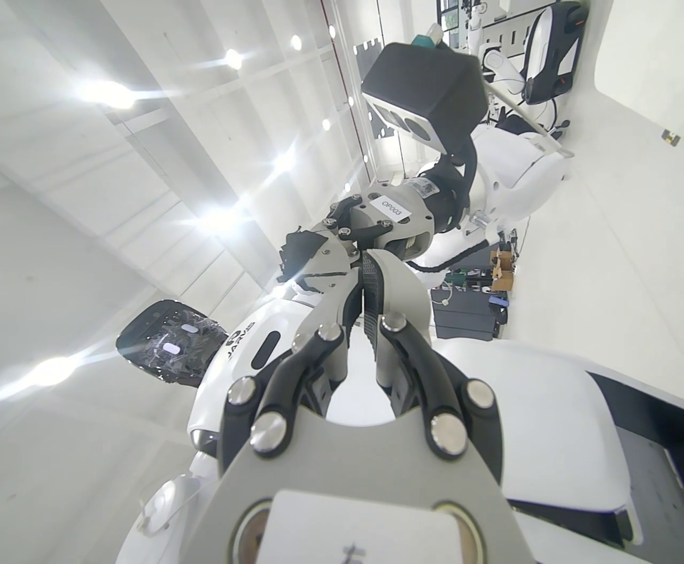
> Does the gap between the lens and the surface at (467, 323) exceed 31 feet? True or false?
false
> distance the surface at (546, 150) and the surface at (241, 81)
It comes to 17.5 feet.
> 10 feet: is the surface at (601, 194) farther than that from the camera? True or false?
false
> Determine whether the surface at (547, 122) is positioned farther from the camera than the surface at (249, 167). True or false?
false
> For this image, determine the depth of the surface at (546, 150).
That's 0.7 feet.
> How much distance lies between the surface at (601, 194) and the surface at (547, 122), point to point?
Straight line: 4.4 feet.
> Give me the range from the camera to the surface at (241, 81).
13.2 feet.
